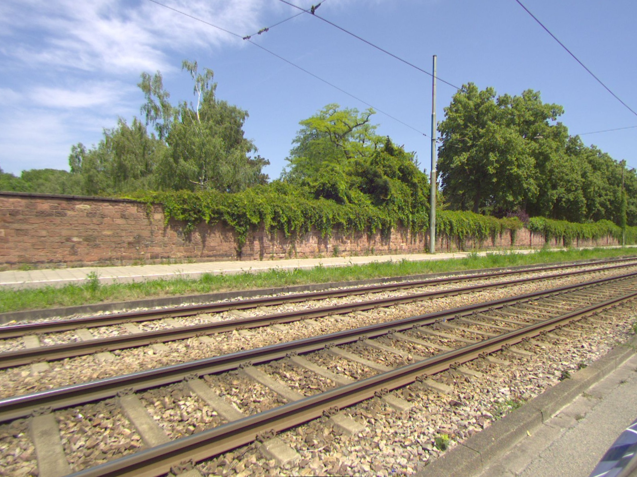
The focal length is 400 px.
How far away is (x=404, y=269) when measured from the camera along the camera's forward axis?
12932 millimetres

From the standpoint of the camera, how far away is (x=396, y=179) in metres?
22.0

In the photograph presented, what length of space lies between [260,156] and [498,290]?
50.3m

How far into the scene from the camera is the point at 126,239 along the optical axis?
12.8m

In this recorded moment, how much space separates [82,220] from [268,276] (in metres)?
6.29

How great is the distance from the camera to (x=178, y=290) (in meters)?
8.26

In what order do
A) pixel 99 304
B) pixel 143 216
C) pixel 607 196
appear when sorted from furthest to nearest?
pixel 607 196 > pixel 143 216 > pixel 99 304

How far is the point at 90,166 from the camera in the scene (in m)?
53.4

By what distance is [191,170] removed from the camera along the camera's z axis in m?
28.4

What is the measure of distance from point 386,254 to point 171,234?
11.7m

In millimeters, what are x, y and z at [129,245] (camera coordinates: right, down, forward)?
(-6163, 201, 12911)

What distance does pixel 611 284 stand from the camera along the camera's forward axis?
13.0 m

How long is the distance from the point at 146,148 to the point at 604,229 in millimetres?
56569

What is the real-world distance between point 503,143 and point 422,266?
27115 millimetres

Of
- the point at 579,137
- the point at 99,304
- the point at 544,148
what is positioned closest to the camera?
the point at 99,304

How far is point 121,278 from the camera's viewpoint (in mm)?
10023

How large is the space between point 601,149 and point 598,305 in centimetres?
6619

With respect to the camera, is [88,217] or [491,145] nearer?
[88,217]

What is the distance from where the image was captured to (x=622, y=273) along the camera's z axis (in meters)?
16.2

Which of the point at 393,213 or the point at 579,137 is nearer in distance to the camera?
the point at 393,213

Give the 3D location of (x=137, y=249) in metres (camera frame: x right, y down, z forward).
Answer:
(-5.95, 0.33, 13.07)

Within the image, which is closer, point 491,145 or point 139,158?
point 491,145

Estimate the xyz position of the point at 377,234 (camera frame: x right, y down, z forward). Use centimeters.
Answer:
(312, -22, 2100)
